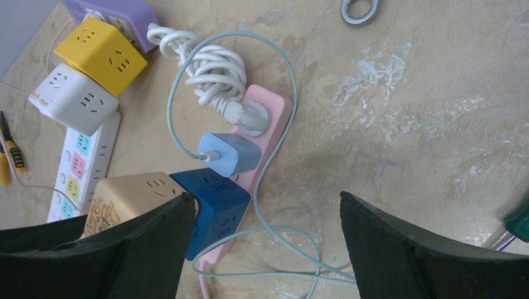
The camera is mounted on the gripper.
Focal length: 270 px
Question: Looking at a transparency of this image from its reverse side, is the white strip @ column 81, row 164 to the right or left?
Answer: right

Question: If I put my fingers on the left side of the pink socket strip @ column 275, row 119, from the camera's view, are they between the pink socket strip @ column 275, row 119 and the white strip @ column 81, row 164?
Answer: yes

Question: If this image were a map with north pointing down, which of the white plug or the white strip @ column 81, row 164 would lie further north?
Answer: the white strip

Question: In a depth map from this camera where larger values mean farther, would the white strip @ column 81, row 164 have a smaller value than the light blue charger?
Answer: no

